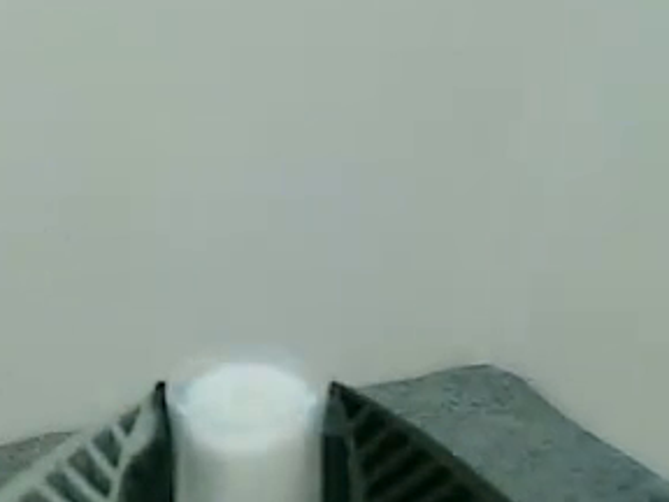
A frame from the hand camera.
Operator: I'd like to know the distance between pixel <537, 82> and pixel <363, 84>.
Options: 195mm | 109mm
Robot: 195mm
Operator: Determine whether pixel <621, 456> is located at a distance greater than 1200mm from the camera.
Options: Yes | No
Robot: No
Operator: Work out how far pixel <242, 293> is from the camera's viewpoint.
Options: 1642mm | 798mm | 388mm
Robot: 798mm
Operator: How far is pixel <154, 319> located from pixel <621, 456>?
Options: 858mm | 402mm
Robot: 402mm
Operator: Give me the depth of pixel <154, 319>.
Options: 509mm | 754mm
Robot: 754mm
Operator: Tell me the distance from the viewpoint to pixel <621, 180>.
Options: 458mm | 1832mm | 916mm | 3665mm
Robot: 916mm
